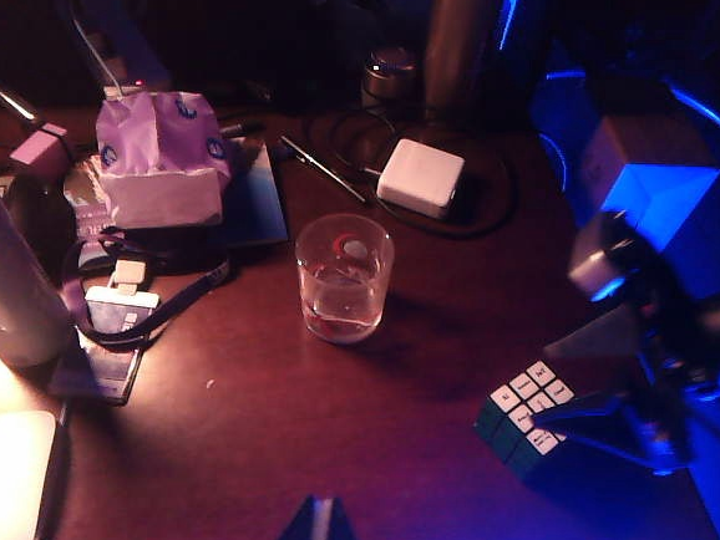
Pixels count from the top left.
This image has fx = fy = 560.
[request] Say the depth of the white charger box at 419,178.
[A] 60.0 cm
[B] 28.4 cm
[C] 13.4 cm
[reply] [A]
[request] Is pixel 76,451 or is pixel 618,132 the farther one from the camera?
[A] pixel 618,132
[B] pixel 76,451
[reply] [A]
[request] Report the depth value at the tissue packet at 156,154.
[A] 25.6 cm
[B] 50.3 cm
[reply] [B]
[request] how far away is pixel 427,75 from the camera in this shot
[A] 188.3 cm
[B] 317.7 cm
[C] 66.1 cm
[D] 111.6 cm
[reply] [C]
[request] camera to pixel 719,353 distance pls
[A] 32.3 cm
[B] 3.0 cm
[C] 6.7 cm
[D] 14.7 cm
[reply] [A]
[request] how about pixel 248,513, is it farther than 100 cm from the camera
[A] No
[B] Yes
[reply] [A]
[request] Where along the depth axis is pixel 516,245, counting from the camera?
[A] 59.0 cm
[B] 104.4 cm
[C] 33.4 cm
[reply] [A]
